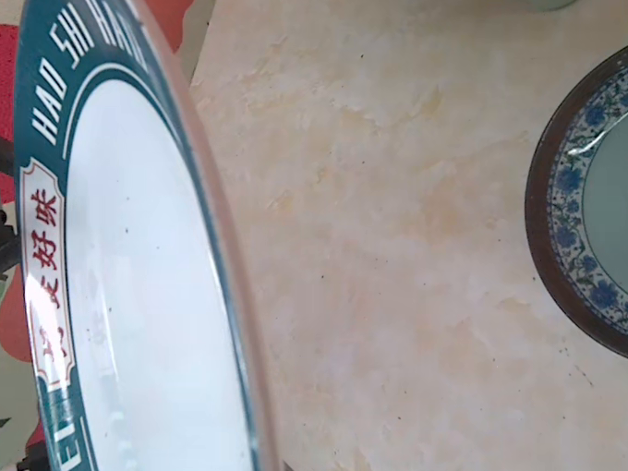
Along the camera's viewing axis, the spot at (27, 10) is 16 centimeters out.
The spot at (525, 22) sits 39 centimeters from the camera.
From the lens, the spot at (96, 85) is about 15 centimeters away.
